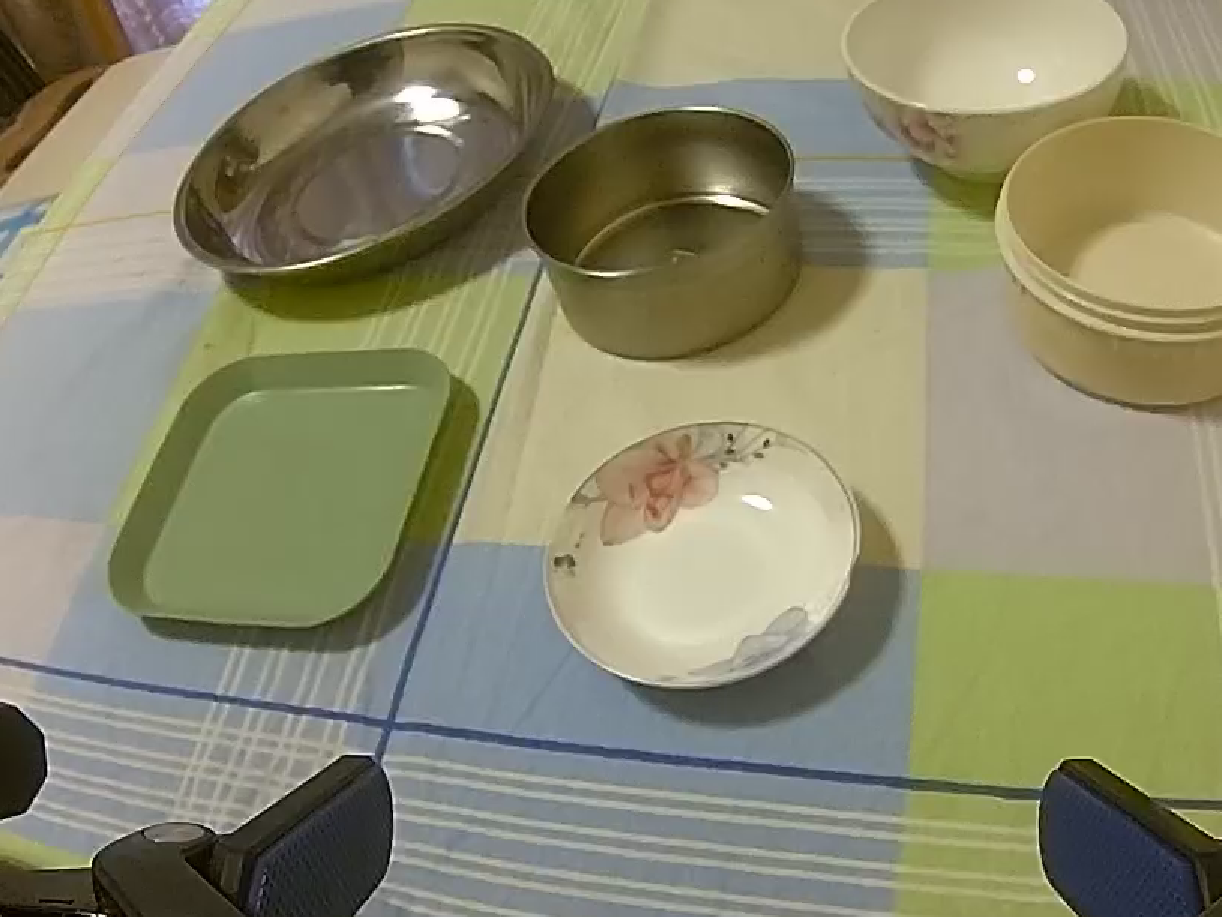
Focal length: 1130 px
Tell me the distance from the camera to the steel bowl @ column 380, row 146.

58.9 centimetres.

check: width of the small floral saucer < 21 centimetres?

Yes.

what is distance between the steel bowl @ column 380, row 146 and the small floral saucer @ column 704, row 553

34.9 centimetres.

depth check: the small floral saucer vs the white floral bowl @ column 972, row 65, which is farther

The white floral bowl.

